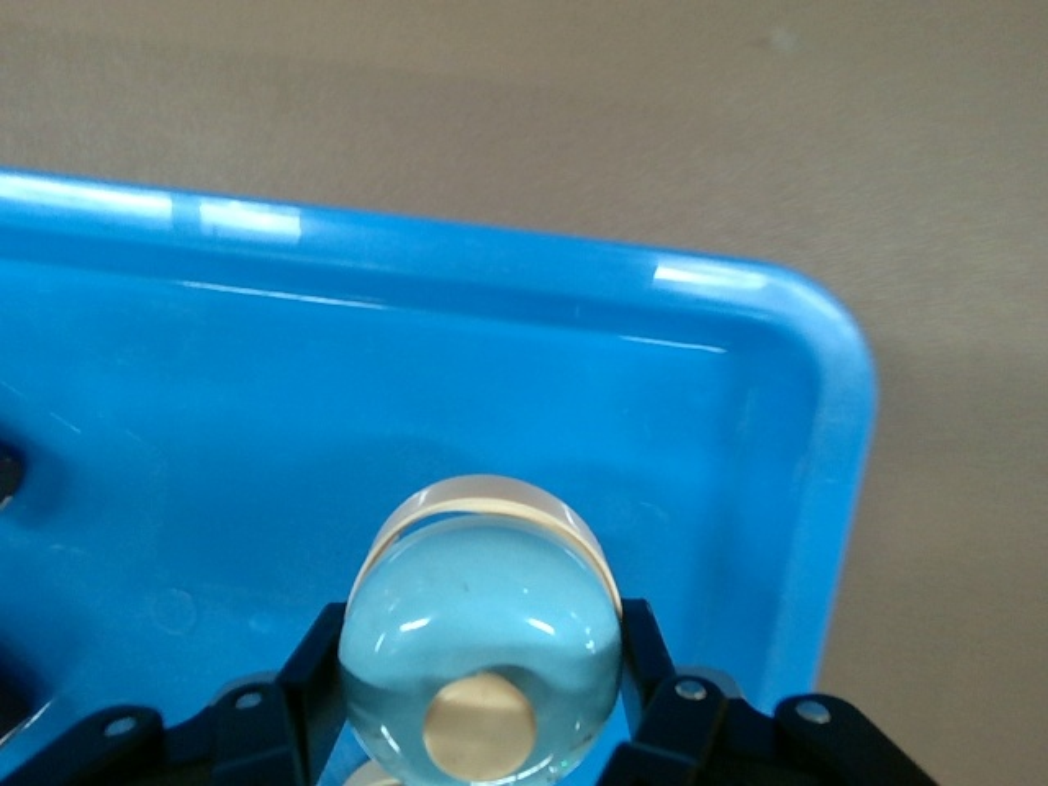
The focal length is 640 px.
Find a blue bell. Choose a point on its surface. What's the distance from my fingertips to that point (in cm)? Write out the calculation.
Where the fingertips would meet: at (486, 626), depth: about 16.4 cm
Blue bell: at (480, 632), depth: about 11.2 cm
Forward = object depth - fingertip depth = 11.2 - 16.4 = -5.2 cm
Right of the fingertips: about 0.2 cm
Down from the fingertips: about -1.8 cm
Straight-line distance = sqrt(forward^2 + right^2 + down^2) = sqrt((-5.2)^2 + 0.2^2 + (-1.8)^2) = 5.5 cm
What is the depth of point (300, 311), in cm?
18.7
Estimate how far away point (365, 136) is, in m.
0.18
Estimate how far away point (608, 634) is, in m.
0.12
